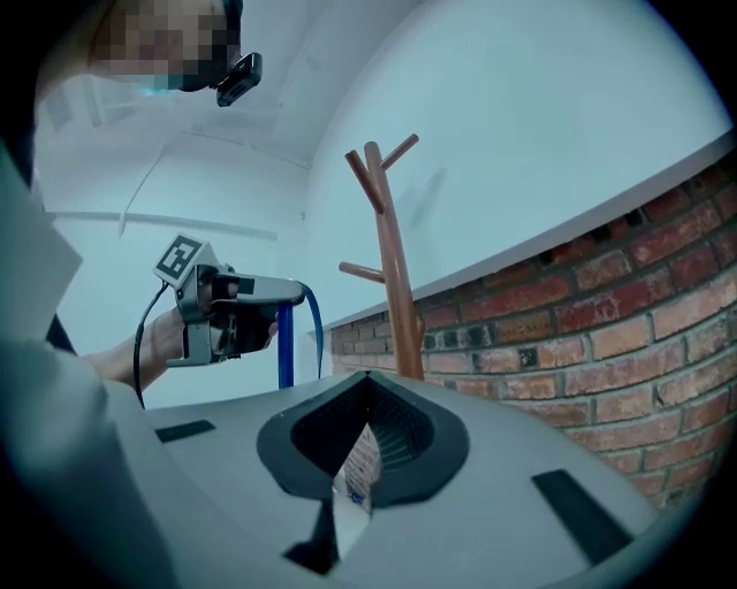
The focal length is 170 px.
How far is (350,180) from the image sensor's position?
25.04 inches

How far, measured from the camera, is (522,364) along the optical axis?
0.262 meters

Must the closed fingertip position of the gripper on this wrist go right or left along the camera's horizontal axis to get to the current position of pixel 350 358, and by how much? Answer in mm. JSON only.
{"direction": "left", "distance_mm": 92}

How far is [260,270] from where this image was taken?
102.3 cm

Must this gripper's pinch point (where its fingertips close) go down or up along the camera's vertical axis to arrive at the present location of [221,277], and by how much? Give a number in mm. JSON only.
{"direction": "up", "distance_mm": 71}

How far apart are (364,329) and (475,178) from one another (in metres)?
0.637

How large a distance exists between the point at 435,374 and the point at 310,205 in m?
1.306

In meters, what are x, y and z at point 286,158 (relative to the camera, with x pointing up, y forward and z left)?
(1.347, 1.375, 0.846)

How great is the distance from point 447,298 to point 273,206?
139.9 cm

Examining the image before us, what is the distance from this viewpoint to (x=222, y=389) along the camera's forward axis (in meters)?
0.702

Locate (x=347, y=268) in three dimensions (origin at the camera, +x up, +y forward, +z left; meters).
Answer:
(0.039, 0.270, 0.038)

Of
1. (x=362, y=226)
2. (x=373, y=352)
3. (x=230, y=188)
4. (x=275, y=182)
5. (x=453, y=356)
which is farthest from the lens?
(x=275, y=182)

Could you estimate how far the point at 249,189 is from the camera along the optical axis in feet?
3.583

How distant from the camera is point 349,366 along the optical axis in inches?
31.89

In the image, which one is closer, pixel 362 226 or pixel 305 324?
pixel 362 226

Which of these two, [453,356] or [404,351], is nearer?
[404,351]

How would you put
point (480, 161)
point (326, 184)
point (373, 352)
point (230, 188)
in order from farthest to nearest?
1. point (230, 188)
2. point (326, 184)
3. point (373, 352)
4. point (480, 161)

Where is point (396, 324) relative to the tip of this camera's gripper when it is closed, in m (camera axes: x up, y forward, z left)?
(0.015, 0.099, -0.038)

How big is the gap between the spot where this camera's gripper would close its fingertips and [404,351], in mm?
100

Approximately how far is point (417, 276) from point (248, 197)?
145.7cm

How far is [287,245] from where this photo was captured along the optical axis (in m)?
1.149

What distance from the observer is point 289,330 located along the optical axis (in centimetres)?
18.1

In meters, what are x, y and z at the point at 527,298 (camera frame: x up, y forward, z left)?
(-0.010, 0.269, -0.301)

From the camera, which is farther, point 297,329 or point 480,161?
point 297,329

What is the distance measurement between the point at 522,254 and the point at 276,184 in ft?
5.568

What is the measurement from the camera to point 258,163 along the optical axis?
1186mm

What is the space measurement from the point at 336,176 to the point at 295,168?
1029 mm
